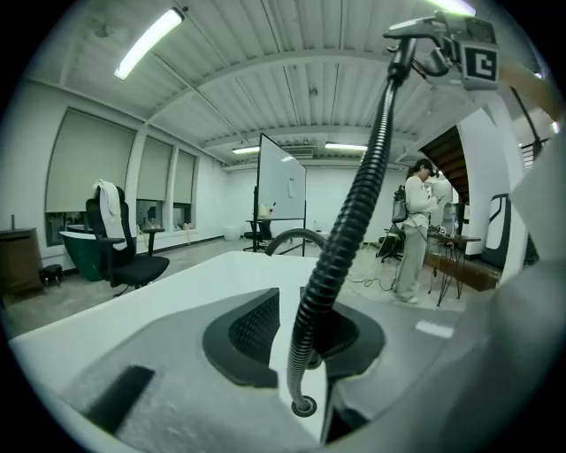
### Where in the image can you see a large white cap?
Not in the image.

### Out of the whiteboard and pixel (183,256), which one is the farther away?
Pixel (183,256).

